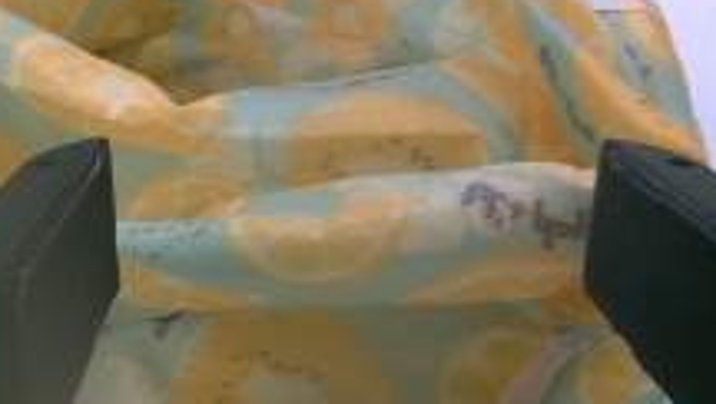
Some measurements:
Query: Say which is more distant from the camera: the cloth at (283, 140) or the surface at (571, 250).
Result: the cloth at (283, 140)
Query: What's the depth of the surface at (412, 144) in this frame? No need to be exact. Spell it out.
Result: six inches
Query: What depth would a depth sensor at the camera report for the surface at (551, 243)? No need to be exact. Spell it out.
Result: five inches
Query: Camera distance of the surface at (691, 256)? No need to be exact. Spell it out.
Result: three inches
